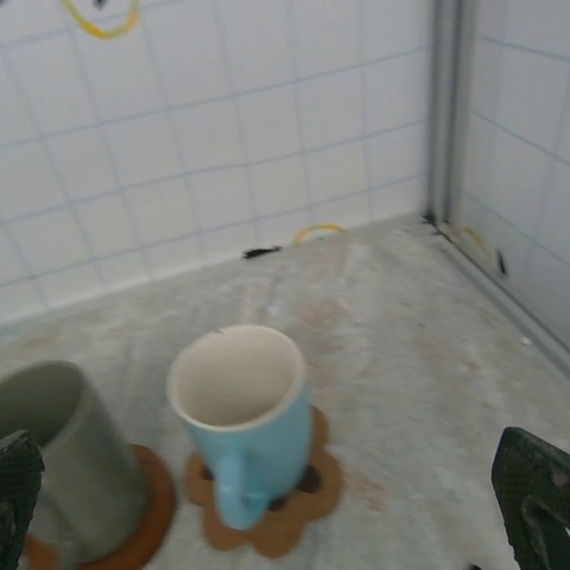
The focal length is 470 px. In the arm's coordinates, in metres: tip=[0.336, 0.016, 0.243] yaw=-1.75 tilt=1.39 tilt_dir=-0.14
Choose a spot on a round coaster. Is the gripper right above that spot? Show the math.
Round coaster: at (144, 523)
Spot straight below the gripper: below the picture
Gap right in the picture ≈ -0.127 m
Gap up in the picture ≈ 0.101 m
Picture right, in the arm's axes = (cos(yaw), sin(yaw)) = (cos(-1.75), sin(-1.75)) = (-0.178, -0.984)
Picture up, in the arm's axes = (-sin(yaw), cos(yaw)) = (0.984, -0.178)
Move = gap right × picture right + gap up × picture up = -0.127 × (-0.178, -0.984) + 0.101 × (0.984, -0.178) = (0.122, 0.107) m
New position = tip + move = (0.336, 0.016) + (0.122, 0.107) = (0.458, 0.123) m
Length of the move = √(0.122² + 0.107²) = 0.162 m
Lined up (within 0.02 m)? 0.162 ≥ 0.02, so no
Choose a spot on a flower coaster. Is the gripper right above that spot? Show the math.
Flower coaster: at (283, 505)
Spot straight below the gripper: below the picture
Gap right in the picture ≈ -0.030 m
Gap up in the picture ≈ 0.108 m
Picture right, in the arm's axes = (cos(yaw), sin(yaw)) = (cos(-1.75), sin(-1.75)) = (-0.178, -0.984)
Picture up, in the arm's axes = (-sin(yaw), cos(yaw)) = (0.984, -0.178)
Move = gap right × picture right + gap up × picture up = -0.030 × (-0.178, -0.984) + 0.108 × (0.984, -0.178) = (0.112, 0.010) m
New position = tip + move = (0.336, 0.016) + (0.112, 0.010) = (0.448, 0.026) m
Length of the move = √(0.112² + 0.010²) = 0.112 m
Lined up (within 0.02 m)? 0.112 ≥ 0.02, so no
